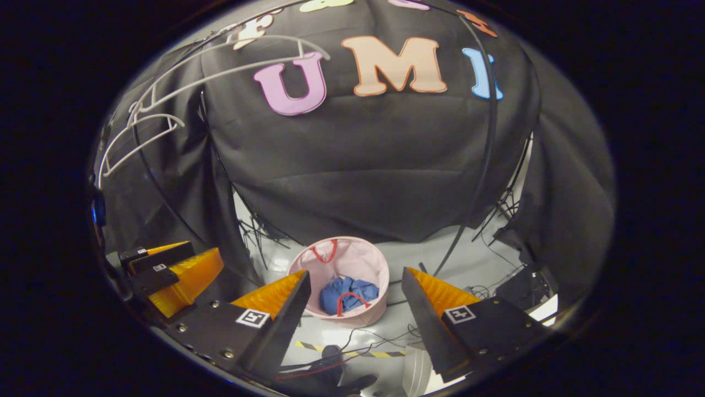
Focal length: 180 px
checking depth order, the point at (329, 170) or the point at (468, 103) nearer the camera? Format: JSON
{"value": "point at (468, 103)"}
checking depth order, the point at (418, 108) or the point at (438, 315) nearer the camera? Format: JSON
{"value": "point at (438, 315)"}
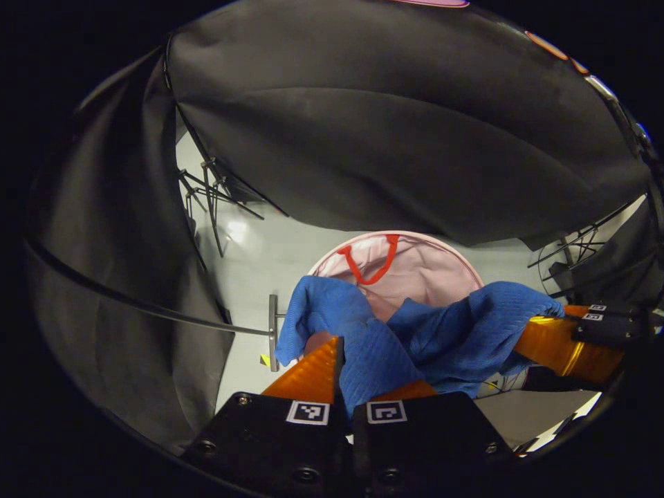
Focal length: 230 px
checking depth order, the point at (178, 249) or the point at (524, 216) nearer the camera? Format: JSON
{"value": "point at (524, 216)"}
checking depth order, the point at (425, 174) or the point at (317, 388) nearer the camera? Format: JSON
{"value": "point at (317, 388)"}
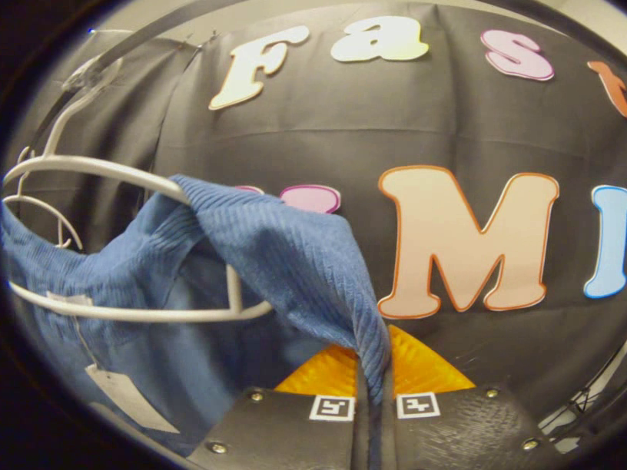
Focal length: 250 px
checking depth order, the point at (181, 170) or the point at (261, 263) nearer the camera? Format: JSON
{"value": "point at (261, 263)"}
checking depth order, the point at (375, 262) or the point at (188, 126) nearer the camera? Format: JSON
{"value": "point at (375, 262)"}
